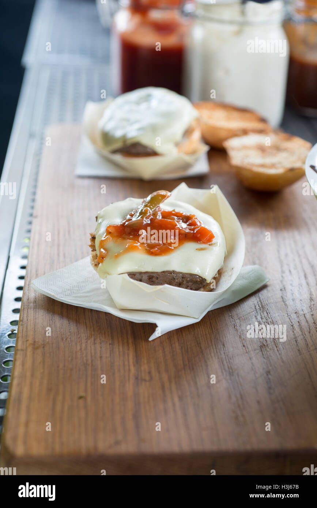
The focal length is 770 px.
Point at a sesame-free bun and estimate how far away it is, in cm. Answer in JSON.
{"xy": [267, 160], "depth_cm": 82.5}
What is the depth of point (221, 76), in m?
0.951
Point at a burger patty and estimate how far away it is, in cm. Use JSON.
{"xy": [164, 275], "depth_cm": 62.7}
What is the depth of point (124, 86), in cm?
102.5
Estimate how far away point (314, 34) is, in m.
0.952
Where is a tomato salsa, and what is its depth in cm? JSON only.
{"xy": [155, 229], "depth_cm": 63.8}
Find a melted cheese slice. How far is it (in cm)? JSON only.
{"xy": [170, 261], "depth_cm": 62.5}
